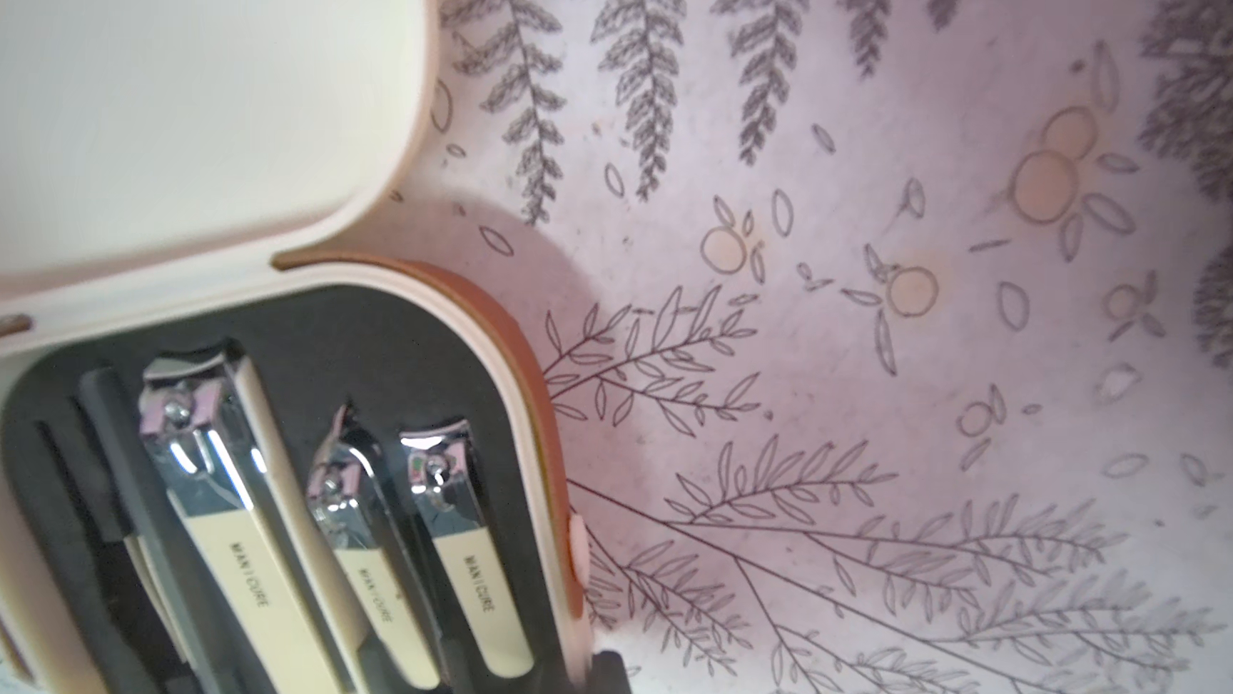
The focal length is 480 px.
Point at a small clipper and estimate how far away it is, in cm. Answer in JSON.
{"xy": [438, 449], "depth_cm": 8.1}
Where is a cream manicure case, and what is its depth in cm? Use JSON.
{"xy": [143, 146], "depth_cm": 7.5}
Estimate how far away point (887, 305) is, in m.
0.09
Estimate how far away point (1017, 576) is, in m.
0.10
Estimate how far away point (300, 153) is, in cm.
7.7
